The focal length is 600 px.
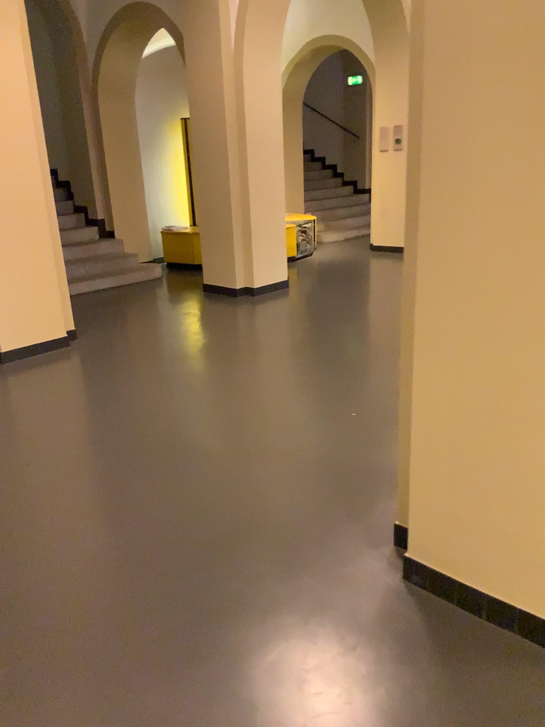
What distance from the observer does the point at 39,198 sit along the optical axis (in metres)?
4.48

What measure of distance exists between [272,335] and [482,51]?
3.47 metres

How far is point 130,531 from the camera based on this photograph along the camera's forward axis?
7.85ft

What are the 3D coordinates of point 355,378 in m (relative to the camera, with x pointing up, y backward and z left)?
(-0.14, -3.91, -0.54)

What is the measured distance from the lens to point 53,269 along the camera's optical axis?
472cm

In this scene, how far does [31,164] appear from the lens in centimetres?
440

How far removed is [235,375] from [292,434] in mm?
988

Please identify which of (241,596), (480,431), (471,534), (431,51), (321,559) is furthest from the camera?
(321,559)

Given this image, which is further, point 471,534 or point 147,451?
point 147,451

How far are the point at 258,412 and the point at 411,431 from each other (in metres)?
1.53

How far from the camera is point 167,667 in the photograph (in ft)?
5.71

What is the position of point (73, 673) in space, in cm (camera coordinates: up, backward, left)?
(-92, -173, 57)

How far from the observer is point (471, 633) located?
181cm

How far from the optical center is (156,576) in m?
2.12

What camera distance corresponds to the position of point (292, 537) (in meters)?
2.33

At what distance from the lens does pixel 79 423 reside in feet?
11.2

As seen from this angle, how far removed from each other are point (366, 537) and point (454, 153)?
4.71 feet

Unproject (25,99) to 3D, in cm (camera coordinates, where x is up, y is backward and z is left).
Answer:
(187, -439, 180)

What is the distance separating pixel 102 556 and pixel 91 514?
319 millimetres

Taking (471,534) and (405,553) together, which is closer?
(471,534)

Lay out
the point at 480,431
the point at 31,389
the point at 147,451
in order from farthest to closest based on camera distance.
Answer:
1. the point at 31,389
2. the point at 147,451
3. the point at 480,431

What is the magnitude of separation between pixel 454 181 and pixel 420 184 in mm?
179

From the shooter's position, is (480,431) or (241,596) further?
(241,596)
